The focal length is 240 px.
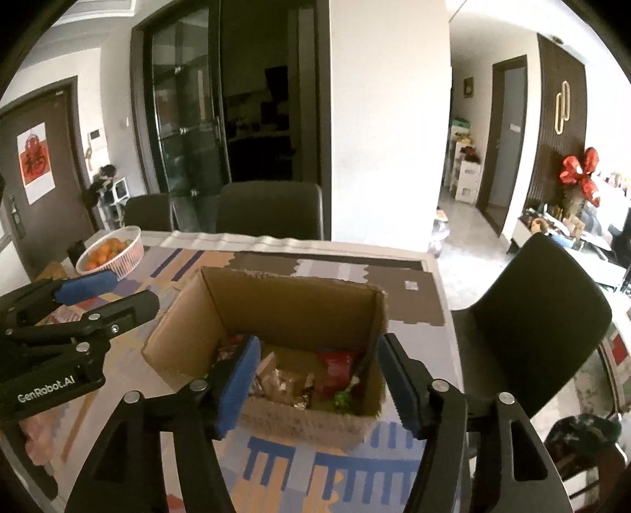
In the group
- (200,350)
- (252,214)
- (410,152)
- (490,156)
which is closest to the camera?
(200,350)

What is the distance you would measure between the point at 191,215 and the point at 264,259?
5.199 feet

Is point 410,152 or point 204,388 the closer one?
point 204,388

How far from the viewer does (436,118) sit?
0.913 meters

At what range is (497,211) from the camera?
2.457 metres

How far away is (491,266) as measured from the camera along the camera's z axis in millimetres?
1732

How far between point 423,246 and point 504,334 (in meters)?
0.928

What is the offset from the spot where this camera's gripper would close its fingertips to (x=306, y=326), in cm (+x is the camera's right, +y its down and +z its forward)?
(-1.7, 3.4, 18.2)

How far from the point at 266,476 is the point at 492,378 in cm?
60.0

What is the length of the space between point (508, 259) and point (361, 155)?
1.805 meters

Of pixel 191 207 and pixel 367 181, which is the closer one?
pixel 367 181

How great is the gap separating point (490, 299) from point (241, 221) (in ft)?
2.680

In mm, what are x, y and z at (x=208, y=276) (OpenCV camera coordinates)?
(-143, 5, 292)

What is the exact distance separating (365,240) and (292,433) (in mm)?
1303

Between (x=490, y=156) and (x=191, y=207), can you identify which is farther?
(x=490, y=156)

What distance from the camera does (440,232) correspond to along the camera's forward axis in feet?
5.514

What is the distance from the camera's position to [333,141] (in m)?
1.112

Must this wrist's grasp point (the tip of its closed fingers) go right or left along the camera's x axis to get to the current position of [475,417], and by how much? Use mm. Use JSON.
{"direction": "right", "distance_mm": 51}

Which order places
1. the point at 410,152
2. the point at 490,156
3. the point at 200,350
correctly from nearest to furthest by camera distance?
the point at 200,350 < the point at 410,152 < the point at 490,156

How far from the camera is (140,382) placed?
0.957 feet

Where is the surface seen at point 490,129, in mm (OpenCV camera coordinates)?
(2150, -1789, 2096)

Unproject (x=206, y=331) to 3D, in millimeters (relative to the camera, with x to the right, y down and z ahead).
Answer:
(-156, 82, 304)

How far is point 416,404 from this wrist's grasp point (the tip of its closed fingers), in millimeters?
69

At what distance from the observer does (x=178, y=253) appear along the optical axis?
23.77 inches

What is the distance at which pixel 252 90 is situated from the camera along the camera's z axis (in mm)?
1191

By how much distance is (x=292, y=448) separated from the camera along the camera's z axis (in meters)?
0.241

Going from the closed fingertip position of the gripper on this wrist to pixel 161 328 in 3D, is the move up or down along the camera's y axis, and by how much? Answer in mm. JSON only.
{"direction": "down", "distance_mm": 23}
